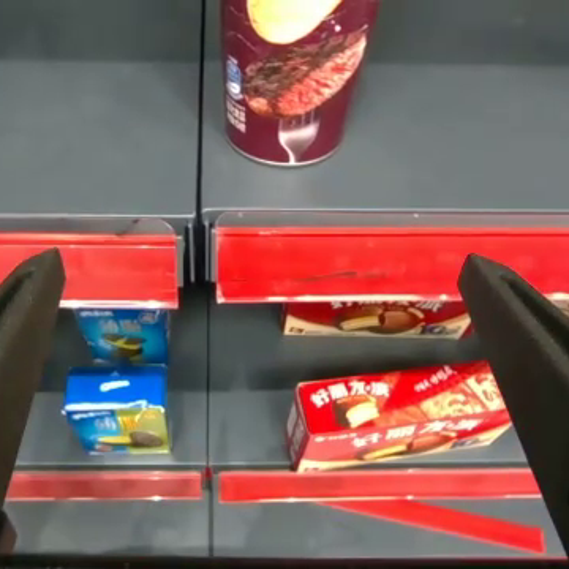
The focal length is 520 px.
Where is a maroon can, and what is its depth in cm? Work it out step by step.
Position in the image: (296, 64)
Opposite edges: (225, 82), (354, 82)
Apparent span = 354 − 225 = 129 px
Actual span ≈ 6.8 cm
Depth = focal length × actual span ÷ apparent span = 520 × 6.8 ÷ 129 = 27.4 cm
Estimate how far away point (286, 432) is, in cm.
62.4
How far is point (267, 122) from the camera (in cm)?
27.5
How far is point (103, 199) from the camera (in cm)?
27.6
